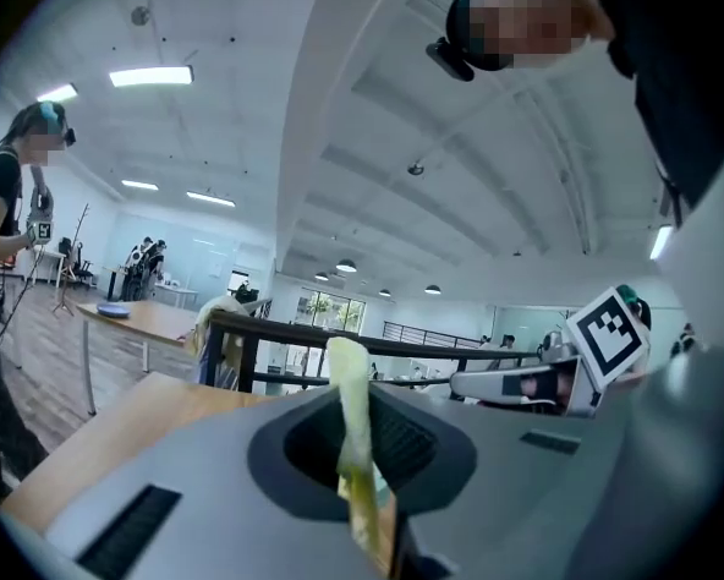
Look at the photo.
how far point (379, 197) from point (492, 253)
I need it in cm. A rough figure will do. Around 350 cm.
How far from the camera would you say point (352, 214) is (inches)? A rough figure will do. Around 168 in.
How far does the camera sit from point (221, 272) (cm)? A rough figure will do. Around 386 cm.
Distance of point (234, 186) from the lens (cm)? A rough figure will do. Around 356 cm.
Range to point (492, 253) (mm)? Around 4545 mm.
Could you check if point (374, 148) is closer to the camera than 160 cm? No.
